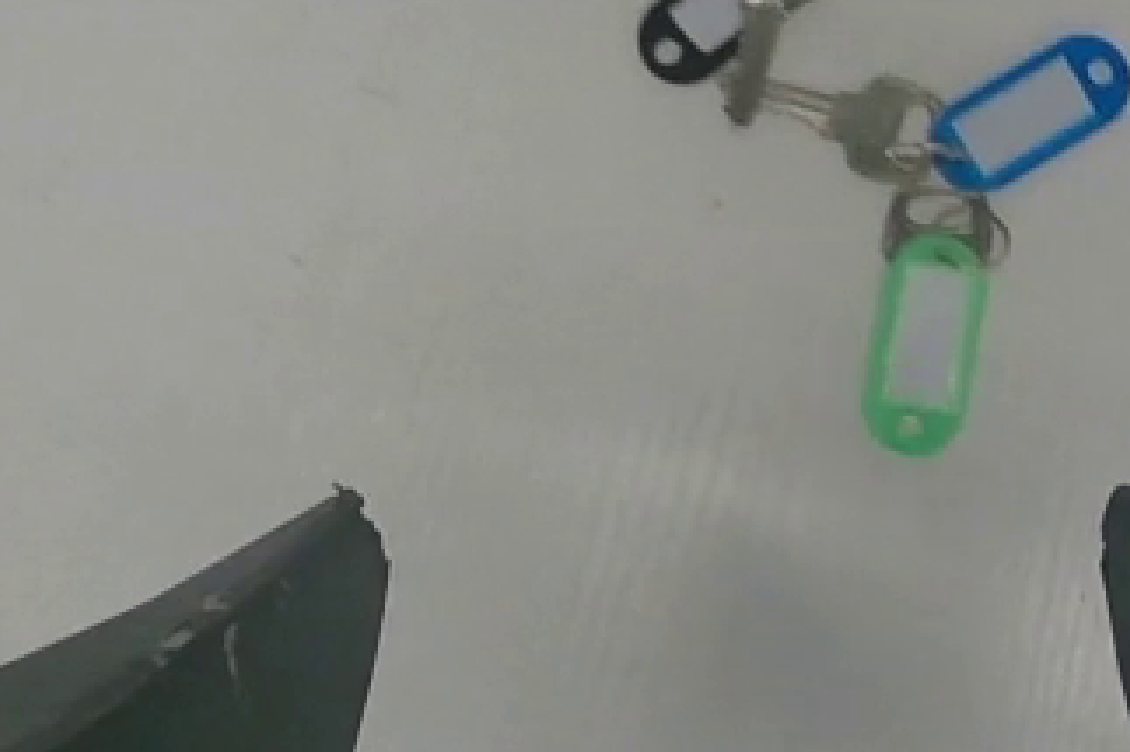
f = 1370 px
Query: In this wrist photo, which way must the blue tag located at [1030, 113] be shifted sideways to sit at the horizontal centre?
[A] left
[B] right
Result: A
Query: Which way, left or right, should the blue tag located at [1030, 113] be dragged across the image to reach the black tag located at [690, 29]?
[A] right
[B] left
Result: B
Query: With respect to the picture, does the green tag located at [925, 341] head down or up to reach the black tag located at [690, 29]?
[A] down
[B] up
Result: B
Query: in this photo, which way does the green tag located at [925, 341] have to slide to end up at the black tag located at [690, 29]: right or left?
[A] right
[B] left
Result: B
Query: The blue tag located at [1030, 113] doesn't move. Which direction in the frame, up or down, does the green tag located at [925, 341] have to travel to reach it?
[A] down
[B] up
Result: B
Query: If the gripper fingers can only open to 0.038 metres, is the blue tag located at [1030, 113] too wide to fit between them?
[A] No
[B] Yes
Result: A
